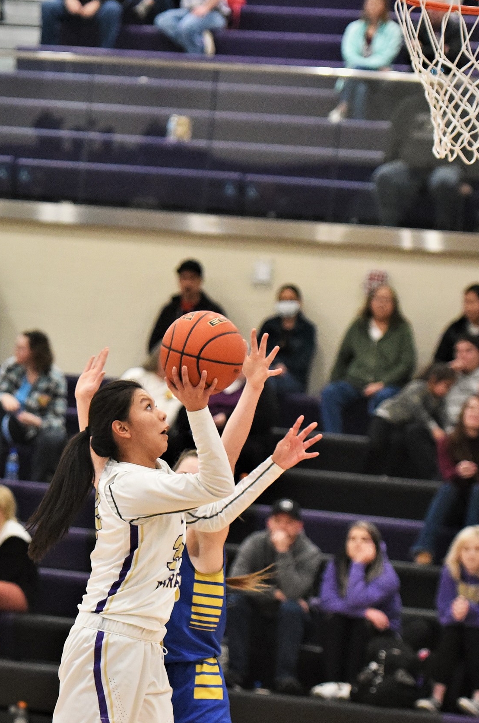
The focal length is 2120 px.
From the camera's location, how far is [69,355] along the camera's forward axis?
61.3 ft

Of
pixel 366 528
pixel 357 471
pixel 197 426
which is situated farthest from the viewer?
pixel 357 471

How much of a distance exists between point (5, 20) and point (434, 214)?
786 centimetres

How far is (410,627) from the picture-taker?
12.9 metres

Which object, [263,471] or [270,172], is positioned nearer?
[263,471]

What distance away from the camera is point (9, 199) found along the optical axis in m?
18.3

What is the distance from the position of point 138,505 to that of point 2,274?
12888 millimetres

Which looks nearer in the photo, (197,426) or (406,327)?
(197,426)

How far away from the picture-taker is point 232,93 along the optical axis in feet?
57.5

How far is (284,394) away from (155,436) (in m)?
10.6

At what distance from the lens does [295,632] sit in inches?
491

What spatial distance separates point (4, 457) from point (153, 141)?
10.7 feet

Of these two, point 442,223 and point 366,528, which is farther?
point 442,223

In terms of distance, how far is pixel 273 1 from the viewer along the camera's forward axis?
72.5 feet

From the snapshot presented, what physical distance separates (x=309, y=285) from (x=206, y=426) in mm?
12181

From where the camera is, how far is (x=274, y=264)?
1800 cm

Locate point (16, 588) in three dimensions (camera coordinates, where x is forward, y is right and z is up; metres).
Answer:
(13.54, -1.42, -1.45)

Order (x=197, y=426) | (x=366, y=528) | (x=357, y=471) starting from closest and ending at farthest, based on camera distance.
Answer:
(x=197, y=426) → (x=366, y=528) → (x=357, y=471)

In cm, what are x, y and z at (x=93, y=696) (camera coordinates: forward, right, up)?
(620, -43, -98)

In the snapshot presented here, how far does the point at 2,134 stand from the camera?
17.8 meters

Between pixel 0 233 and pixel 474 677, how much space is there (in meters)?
7.77

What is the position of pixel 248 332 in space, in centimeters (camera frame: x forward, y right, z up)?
(1806, 8, 24)

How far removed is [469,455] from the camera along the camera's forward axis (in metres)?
14.0
